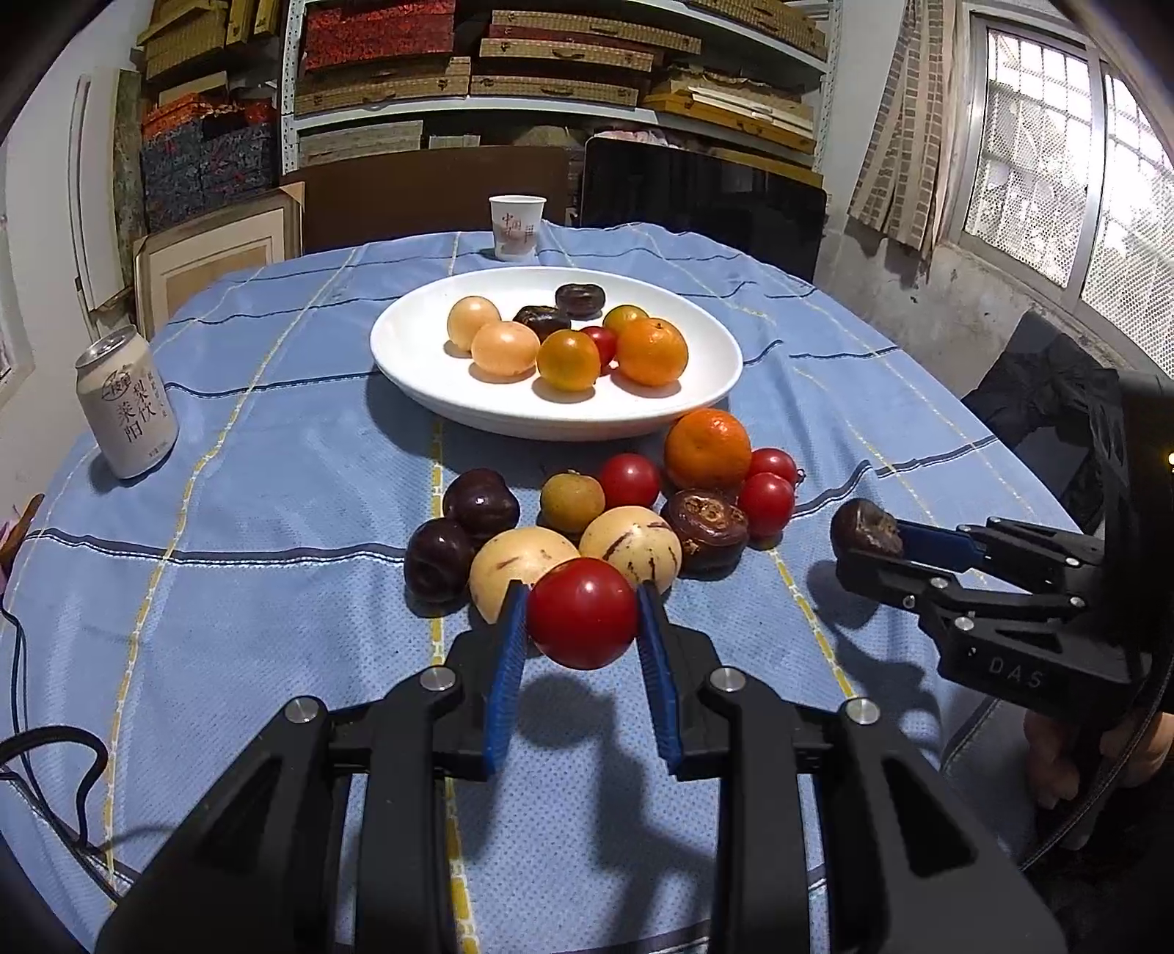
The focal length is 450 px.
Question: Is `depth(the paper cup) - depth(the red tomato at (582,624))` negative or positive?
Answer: Positive.

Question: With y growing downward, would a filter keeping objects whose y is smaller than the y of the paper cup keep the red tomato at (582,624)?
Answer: No.

